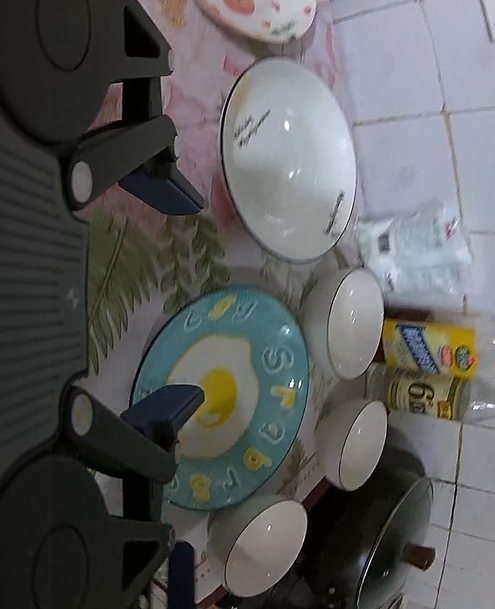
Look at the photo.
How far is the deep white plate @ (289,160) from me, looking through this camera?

Somewhere near 15.3 inches.

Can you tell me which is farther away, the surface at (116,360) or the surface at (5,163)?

Probably the surface at (116,360).

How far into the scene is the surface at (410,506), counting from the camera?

I'd say 19.1 inches.

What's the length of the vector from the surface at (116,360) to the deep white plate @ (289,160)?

Roughly 10.2 inches in a straight line.

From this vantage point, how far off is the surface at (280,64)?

The depth is 12.6 inches.

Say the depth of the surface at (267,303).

13.8 inches or so.

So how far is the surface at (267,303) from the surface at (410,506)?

Just about 15.2 inches.

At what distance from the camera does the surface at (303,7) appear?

The camera is 13.6 inches from the surface at (303,7).

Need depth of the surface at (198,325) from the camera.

Somewhere near 12.7 inches.

